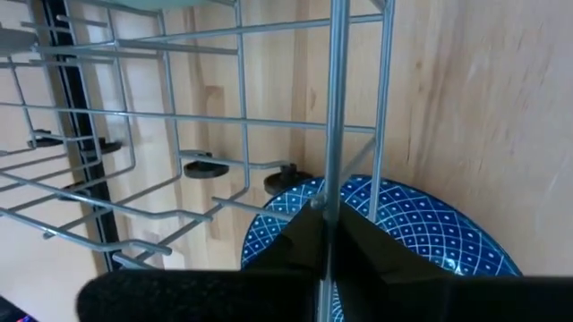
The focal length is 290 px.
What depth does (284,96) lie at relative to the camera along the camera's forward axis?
260mm

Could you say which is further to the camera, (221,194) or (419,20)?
(221,194)

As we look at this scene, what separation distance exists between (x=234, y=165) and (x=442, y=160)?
195 millimetres

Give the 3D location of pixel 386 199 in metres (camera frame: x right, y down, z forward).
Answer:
(0.074, 0.027, 0.219)

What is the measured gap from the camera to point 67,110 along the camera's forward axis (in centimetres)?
36.5

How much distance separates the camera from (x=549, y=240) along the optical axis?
203mm

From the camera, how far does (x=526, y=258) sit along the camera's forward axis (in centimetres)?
21.3

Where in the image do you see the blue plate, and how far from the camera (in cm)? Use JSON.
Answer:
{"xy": [412, 223], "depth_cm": 21.4}

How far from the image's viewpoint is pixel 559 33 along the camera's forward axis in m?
0.170

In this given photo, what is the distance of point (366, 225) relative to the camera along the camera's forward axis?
0.083 meters

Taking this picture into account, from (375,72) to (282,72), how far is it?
0.261 ft

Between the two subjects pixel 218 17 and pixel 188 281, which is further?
pixel 218 17

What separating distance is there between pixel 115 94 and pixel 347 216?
1.217ft

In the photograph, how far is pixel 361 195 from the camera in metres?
0.225

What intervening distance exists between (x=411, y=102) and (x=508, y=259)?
0.125 meters

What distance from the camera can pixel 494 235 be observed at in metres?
0.218

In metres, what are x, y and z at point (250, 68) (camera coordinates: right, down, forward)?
(-0.036, -0.088, 0.266)

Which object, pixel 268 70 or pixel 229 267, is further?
pixel 229 267

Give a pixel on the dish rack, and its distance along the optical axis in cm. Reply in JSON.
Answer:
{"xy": [224, 116], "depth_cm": 29.5}
